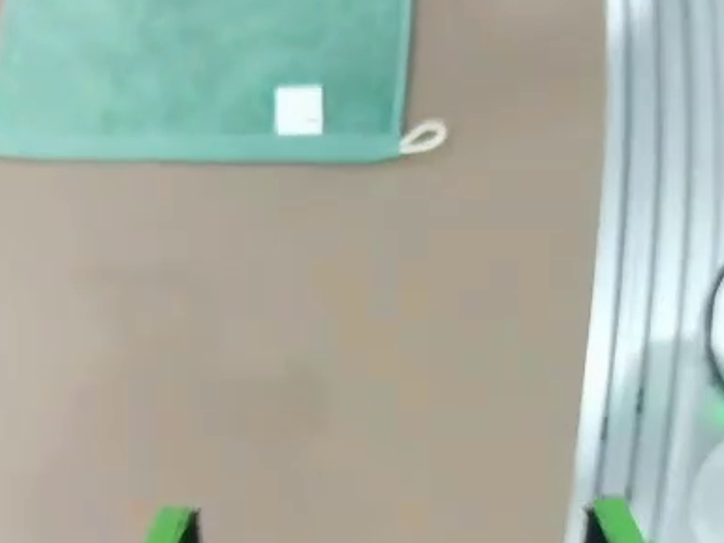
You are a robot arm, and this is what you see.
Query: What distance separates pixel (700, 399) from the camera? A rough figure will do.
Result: approx. 537 millimeters
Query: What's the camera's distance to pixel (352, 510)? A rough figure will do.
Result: approx. 434 millimeters
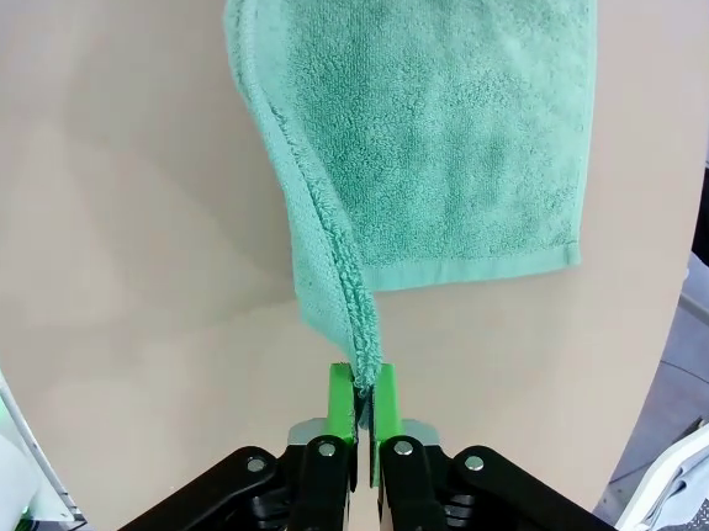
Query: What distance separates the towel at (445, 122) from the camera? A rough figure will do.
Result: approx. 247 millimeters
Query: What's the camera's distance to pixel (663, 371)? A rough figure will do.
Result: approx. 1764 millimeters
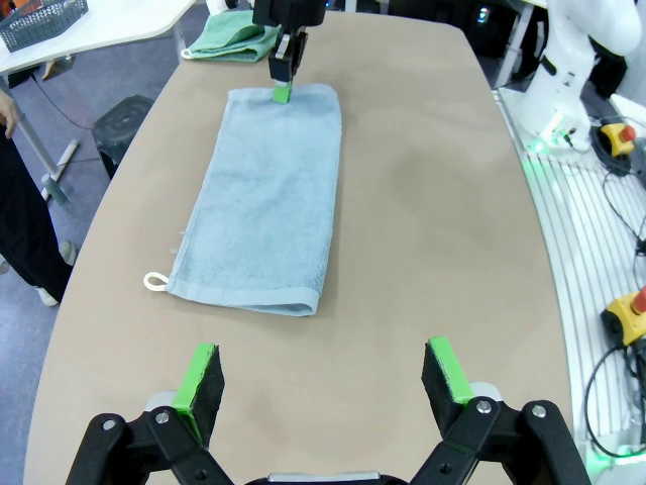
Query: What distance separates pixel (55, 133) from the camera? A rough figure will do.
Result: approx. 1805 millimeters
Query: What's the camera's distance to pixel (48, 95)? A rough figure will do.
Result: approx. 2051 millimeters
